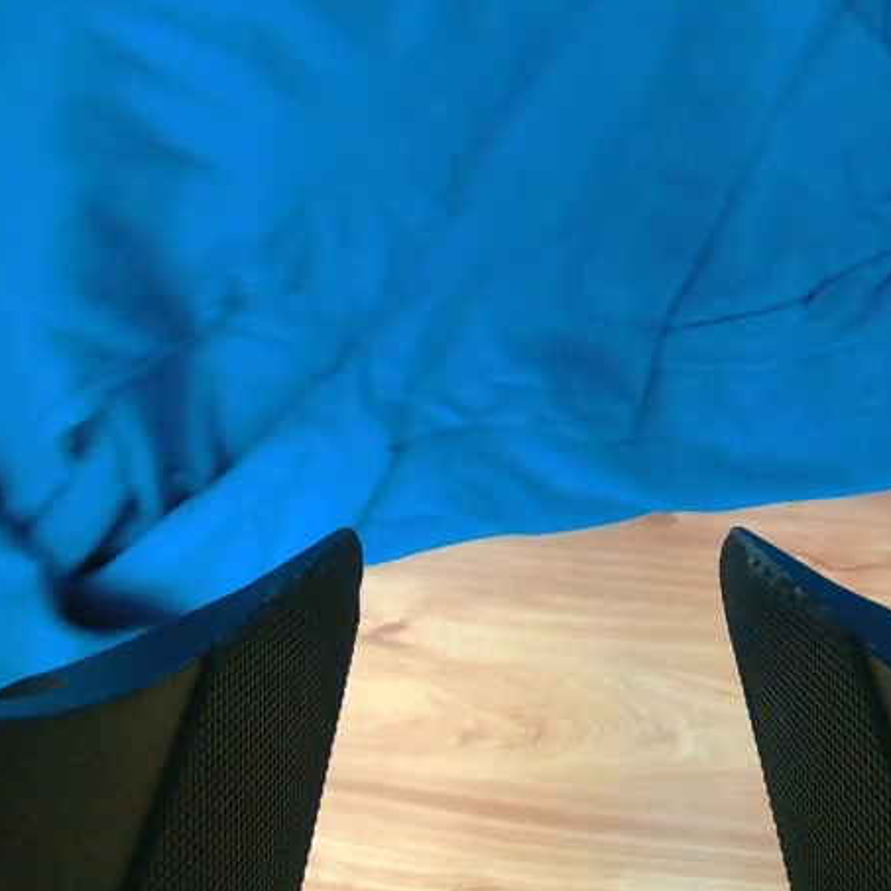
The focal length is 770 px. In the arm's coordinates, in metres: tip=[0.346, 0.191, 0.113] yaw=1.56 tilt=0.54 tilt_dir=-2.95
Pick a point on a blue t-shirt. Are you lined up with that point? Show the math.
Blue t-shirt: at (518, 256)
Spot straight below the gripper: (577, 427)
Offset right in the image ≈ -0.018 m
Offset up in the image ≈ 0.049 m
Image right, in the arm's axes = (cos(yaw), sin(yaw)) = (cos(1.56), sin(1.56)) = (0.011, 1.000)
Image up, in the arm's axes = (-sin(yaw), cos(yaw)) = (-1.000, 0.011)
Move = offset right × image right + offset up × image up = -0.018 × (0.011, 1.000) + 0.049 × (-1.000, 0.011) = (-0.049, -0.017) m
Target = tip + move = (0.346, 0.191) + (-0.049, -0.017) = (0.297, 0.174) m
Distance to move = √((-0.049)² + (-0.017)²) = 0.052 m
Lined up (within 0.02 m)? 0.052 ≥ 0.02, so no
